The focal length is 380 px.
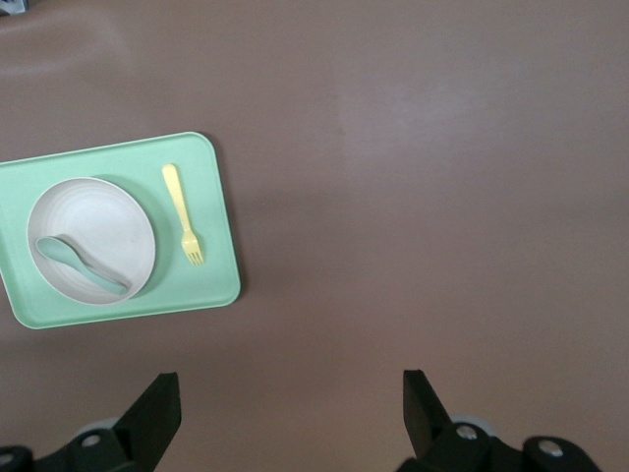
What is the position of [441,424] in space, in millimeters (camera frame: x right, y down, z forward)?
(37, 55, 112)

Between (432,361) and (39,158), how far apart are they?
679 millimetres

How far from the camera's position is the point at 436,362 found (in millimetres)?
606

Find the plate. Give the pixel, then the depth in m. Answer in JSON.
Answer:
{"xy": [97, 221], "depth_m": 0.580}

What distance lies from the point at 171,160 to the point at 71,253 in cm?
21.0

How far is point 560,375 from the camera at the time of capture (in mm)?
599

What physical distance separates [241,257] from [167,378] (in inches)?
17.63

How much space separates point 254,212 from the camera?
0.571 metres

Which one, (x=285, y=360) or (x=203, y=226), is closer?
(x=203, y=226)

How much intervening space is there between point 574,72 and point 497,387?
0.479 metres

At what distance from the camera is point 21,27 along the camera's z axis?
0.531 metres

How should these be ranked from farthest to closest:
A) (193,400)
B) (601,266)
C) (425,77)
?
(193,400) > (601,266) > (425,77)

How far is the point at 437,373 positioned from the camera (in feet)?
2.000

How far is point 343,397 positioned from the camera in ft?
2.060

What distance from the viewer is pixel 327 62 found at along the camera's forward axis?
0.520m

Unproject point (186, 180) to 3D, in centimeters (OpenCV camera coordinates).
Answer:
(-19.4, -8.5, 56.3)

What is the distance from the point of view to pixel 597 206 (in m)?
0.542

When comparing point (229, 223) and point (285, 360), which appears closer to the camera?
point (229, 223)
